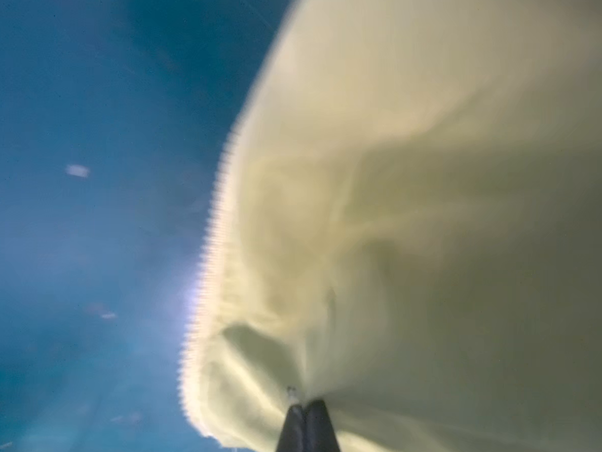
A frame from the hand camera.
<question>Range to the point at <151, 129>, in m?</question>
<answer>0.134</answer>
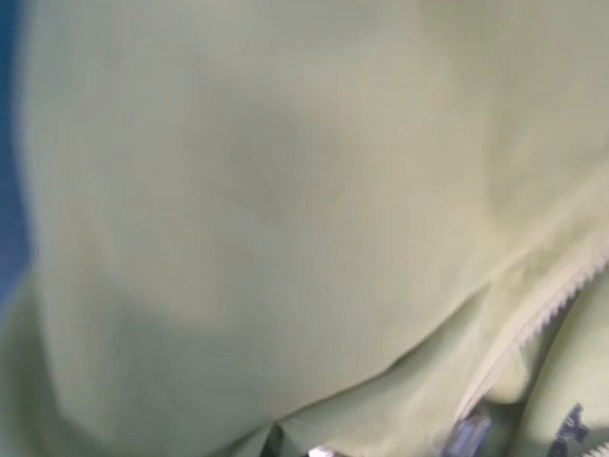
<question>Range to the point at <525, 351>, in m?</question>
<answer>0.141</answer>
